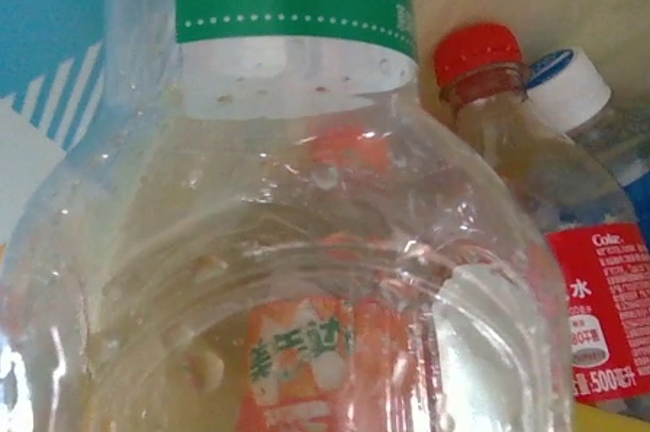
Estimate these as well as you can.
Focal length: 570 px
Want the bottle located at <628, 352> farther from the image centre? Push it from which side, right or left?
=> left
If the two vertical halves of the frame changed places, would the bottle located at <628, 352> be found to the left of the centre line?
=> yes
